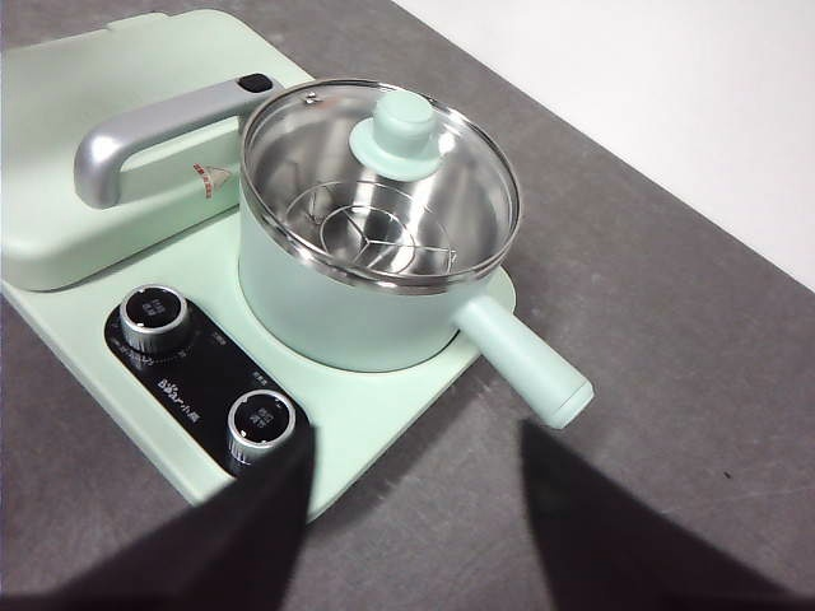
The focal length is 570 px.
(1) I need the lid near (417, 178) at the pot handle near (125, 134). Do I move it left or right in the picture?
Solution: Left.
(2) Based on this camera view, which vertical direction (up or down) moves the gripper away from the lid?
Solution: Down.
